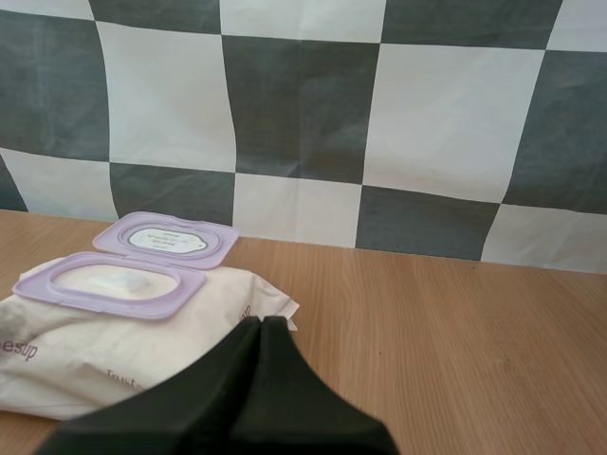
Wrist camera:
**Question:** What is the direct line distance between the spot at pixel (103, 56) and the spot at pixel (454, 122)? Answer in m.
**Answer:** The distance of the spot at pixel (103, 56) from the spot at pixel (454, 122) is about 0.394 m.

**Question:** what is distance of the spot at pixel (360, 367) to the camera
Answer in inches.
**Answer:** Looking through the camera, the spot at pixel (360, 367) is about 11.6 in away.

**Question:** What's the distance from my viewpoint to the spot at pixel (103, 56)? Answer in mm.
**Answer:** The depth of the spot at pixel (103, 56) is 410 mm.

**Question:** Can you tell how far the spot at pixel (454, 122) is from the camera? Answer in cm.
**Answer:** The distance between the lens and the spot at pixel (454, 122) is 38.3 cm.

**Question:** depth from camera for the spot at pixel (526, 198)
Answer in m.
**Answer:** The distance between the lens and the spot at pixel (526, 198) is 0.407 m.

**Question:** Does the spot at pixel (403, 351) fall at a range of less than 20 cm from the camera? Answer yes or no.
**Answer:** no

